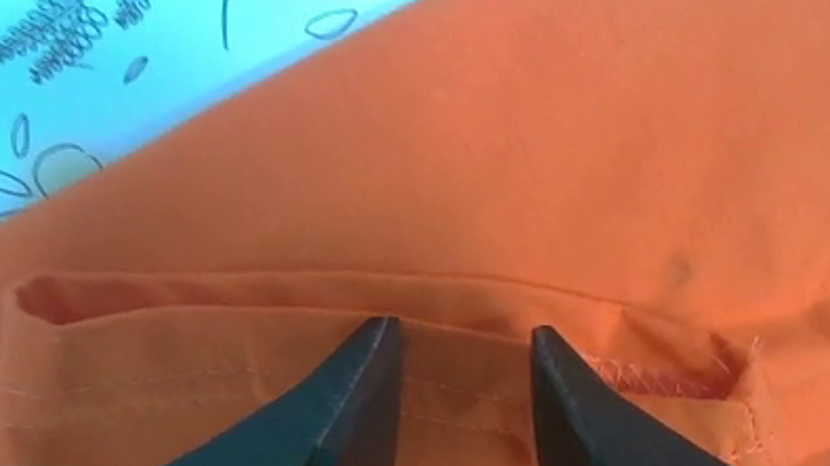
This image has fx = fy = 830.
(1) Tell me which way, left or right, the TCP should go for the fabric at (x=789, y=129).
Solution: Right
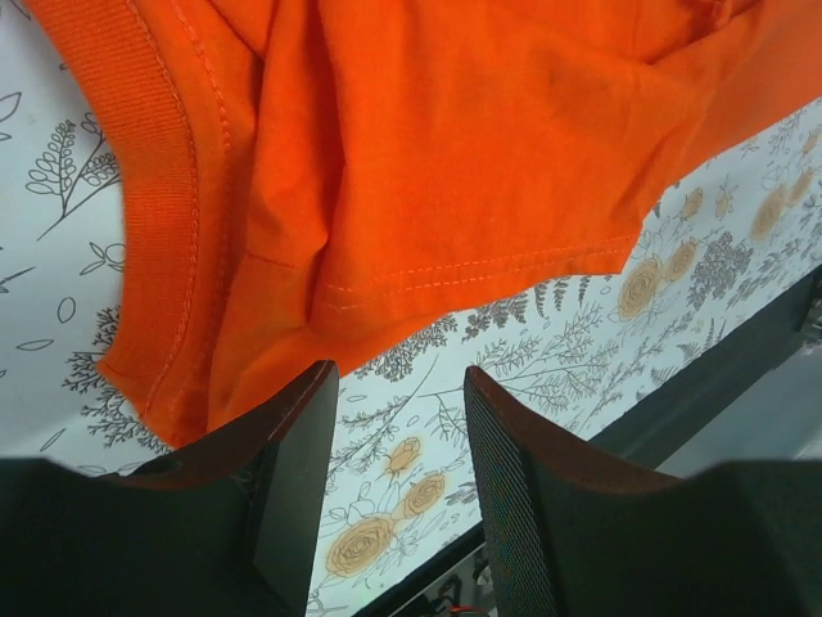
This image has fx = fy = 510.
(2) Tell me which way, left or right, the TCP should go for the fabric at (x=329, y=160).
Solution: Left
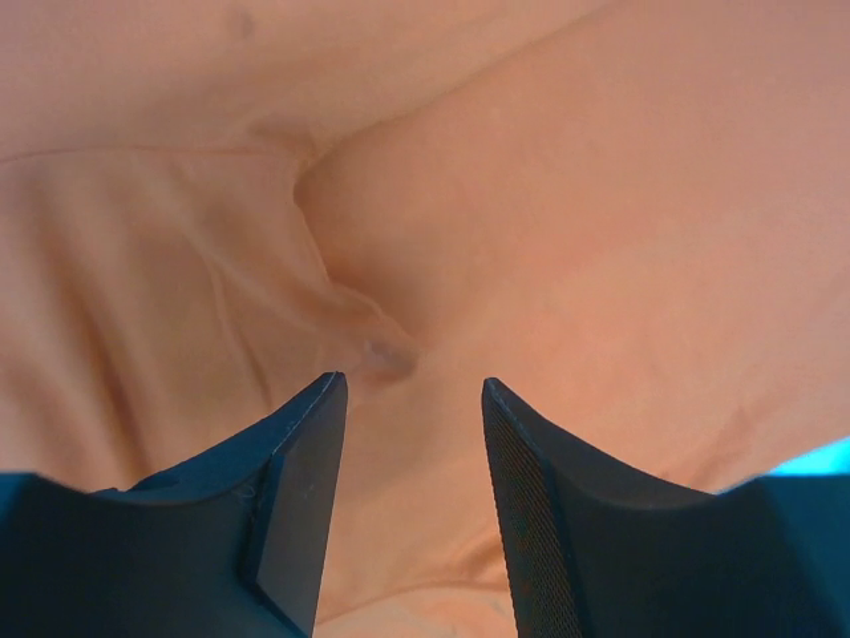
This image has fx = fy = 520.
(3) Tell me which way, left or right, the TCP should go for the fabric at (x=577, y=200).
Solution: Right
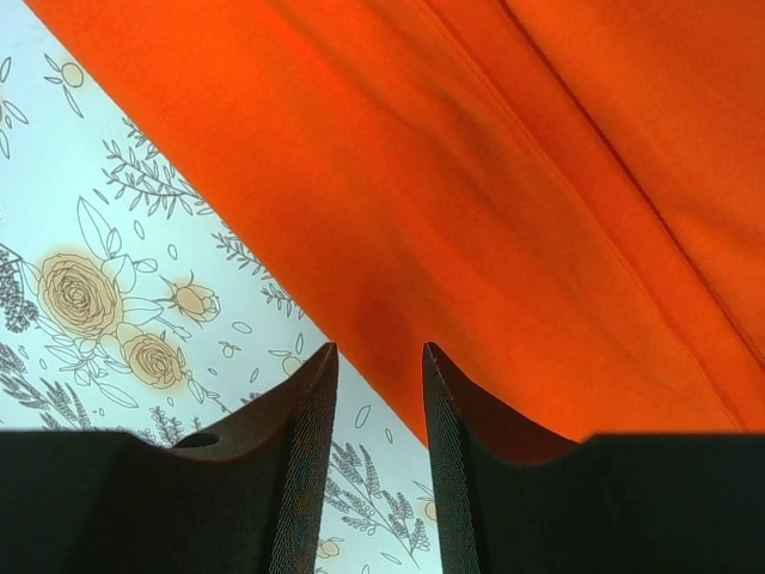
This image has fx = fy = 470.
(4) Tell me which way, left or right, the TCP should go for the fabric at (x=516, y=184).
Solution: Right
